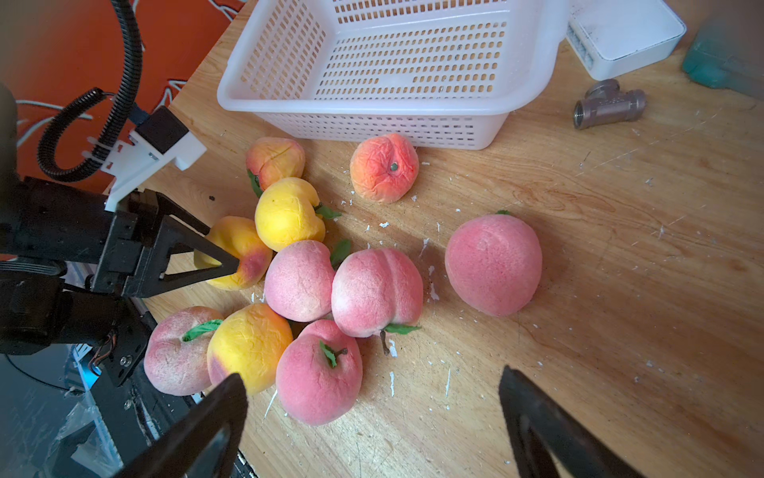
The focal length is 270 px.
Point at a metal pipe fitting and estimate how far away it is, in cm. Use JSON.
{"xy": [606, 105], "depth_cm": 24.6}
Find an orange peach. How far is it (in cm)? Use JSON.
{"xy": [386, 160], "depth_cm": 26.0}
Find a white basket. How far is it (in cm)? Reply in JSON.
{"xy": [343, 70], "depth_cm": 40.8}
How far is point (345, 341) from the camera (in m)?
0.23
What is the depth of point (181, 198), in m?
0.45
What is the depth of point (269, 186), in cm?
29.9
